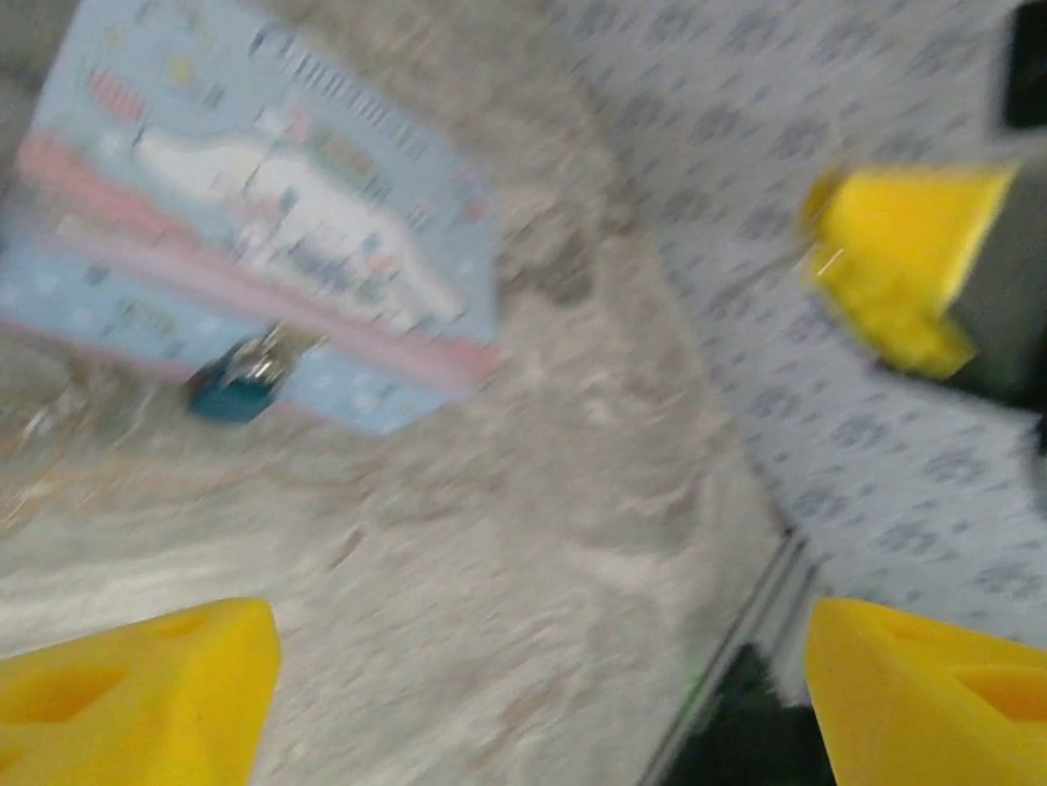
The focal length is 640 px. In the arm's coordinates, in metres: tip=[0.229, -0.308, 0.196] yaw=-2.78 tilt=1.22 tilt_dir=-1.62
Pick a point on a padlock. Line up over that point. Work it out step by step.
Padlock: at (241, 382)
Going straight down, the gripper lands at: (107, 732)
Error right in the picture ≈ -0.004 m
Error up in the picture ≈ 0.114 m
Picture right, in the arm's axes = (cos(yaw), sin(yaw)) = (cos(-2.78), sin(-2.78)) = (-0.935, -0.354)
Picture up, in the arm's axes = (-sin(yaw), cos(yaw)) = (0.354, -0.935)
Move = error right × picture right + error up × picture up = -0.004 × (-0.935, -0.354) + 0.114 × (0.354, -0.935) = (0.044, -0.105) m
Goal = tip + move = (0.229, -0.308) + (0.044, -0.105) = (0.273, -0.413) m
Distance to move = √(0.044² + (-0.105)²) = 0.114 m
Lined up to begin with (within 0.02 m)? 0.114 ≥ 0.02, so no
